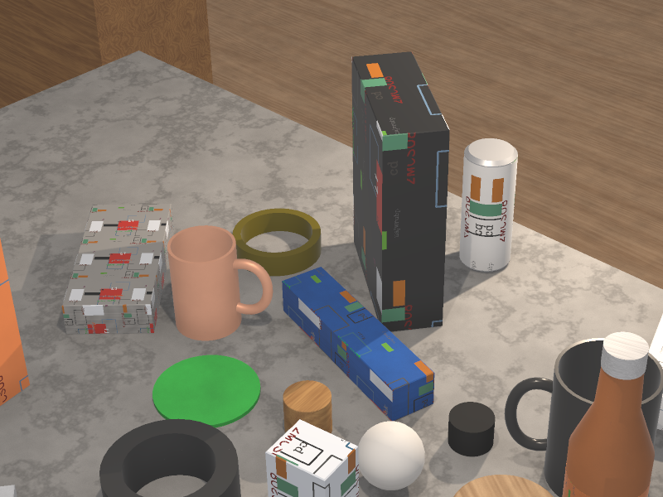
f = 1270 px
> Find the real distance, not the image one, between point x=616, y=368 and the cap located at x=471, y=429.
around 0.258 meters
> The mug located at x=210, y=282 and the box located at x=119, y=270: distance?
around 0.125 meters
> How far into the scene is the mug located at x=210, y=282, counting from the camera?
around 1.192 meters
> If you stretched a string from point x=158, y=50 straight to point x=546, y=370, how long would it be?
around 1.737 meters
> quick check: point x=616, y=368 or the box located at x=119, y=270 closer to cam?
point x=616, y=368
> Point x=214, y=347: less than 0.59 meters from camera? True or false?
false
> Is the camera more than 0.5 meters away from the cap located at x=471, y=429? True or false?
true
